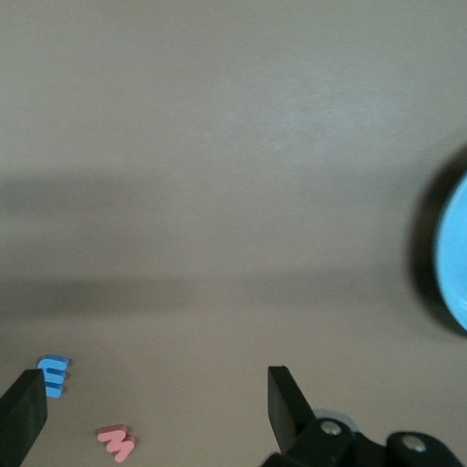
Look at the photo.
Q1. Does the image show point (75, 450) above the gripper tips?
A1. No.

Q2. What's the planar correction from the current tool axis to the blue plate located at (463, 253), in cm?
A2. Right 25.4 centimetres, up 2.5 centimetres.

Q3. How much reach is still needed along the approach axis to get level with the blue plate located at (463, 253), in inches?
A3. 6.2 inches.

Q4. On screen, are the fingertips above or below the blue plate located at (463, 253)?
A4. Below.

